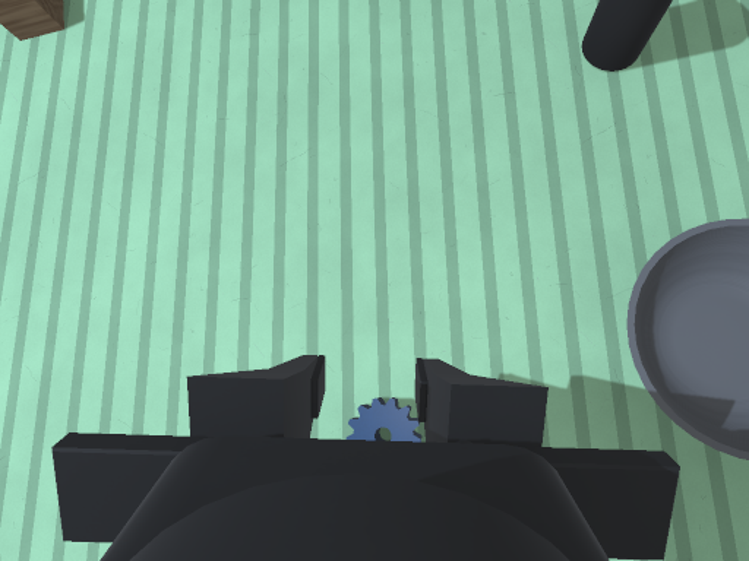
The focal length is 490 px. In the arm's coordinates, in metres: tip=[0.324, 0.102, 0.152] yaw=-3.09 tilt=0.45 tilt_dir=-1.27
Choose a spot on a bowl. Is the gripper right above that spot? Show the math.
Bowl: at (697, 332)
Where the gripper would land: (395, 381)
Gap right in the picture ~ 0.136 m
Gap up in the picture ~ 0.025 m
Picture right, in the arm's axes = (cos(yaw), sin(yaw)) = (cos(-3.09), sin(-3.09)) = (-0.999, -0.052)
Picture up, in the arm's axes = (-sin(yaw), cos(yaw)) = (0.052, -0.999)
Move = gap right * picture right + gap up * picture up = 0.136 * (-0.999, -0.052) + 0.025 * (0.052, -0.999) = (-0.135, -0.032) m
Goal = tip + move = (0.324, 0.102) + (-0.135, -0.032) = (0.189, 0.070) m
Distance to move = sqrt((-0.135)**2 + (-0.032)**2) = 0.139 m
Lined up (within 0.02 m)? 0.139 >= 0.02, so no
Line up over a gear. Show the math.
Gear: at (384, 418)
Where the gripper would land: (395, 381)
Gap right in the picture ~ -0.003 m
Gap up in the picture ~ -0.017 m
Picture right, in the arm's axes = (cos(yaw), sin(yaw)) = (cos(-3.09), sin(-3.09)) = (-0.999, -0.052)
Picture up, in the arm's axes = (-sin(yaw), cos(yaw)) = (0.052, -0.999)
Move = gap right * picture right + gap up * picture up = -0.003 * (-0.999, -0.052) + (-0.017) * (0.052, -0.999) = (0.002, 0.017) m
Goal = tip + move = (0.324, 0.102) + (0.002, 0.017) = (0.326, 0.119) m
Distance to move = sqrt(0.002**2 + 0.017**2) = 0.017 m
Lined up to begin with (within 0.02 m)? 0.017 < 0.02, so yes
